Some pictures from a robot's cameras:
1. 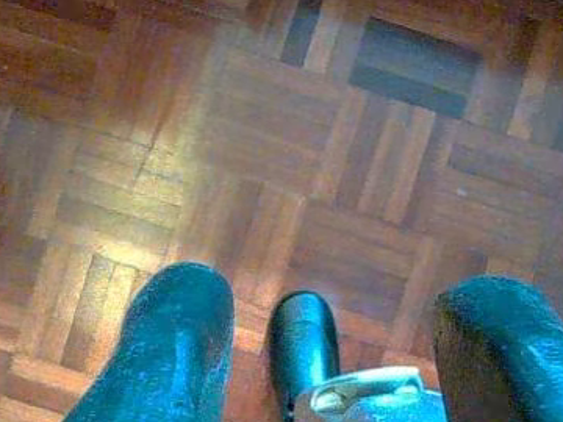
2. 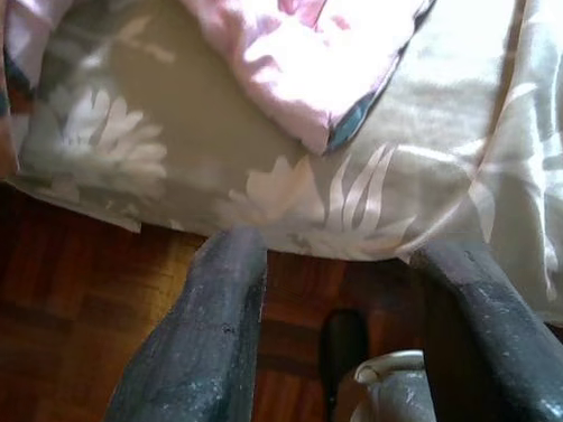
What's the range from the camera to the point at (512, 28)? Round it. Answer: 25 cm
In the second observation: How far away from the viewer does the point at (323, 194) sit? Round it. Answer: 28 cm
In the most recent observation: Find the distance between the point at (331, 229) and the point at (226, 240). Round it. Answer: 21 cm
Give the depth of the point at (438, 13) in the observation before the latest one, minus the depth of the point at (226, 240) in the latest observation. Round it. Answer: 60 cm
